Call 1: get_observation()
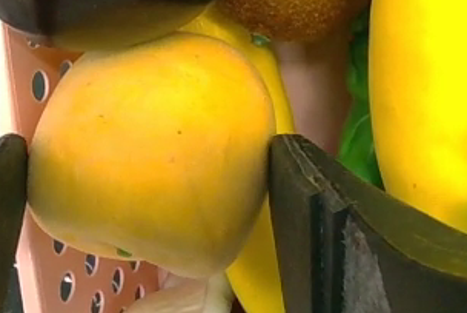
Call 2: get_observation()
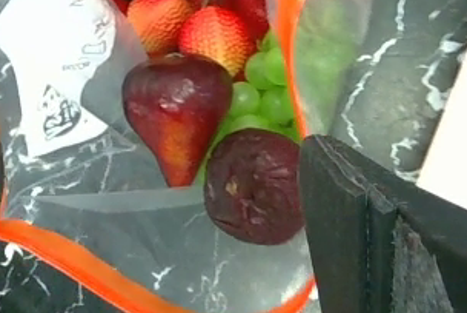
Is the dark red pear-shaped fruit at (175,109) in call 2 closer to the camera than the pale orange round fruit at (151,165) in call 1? No.
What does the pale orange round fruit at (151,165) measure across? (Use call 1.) 5.4cm.
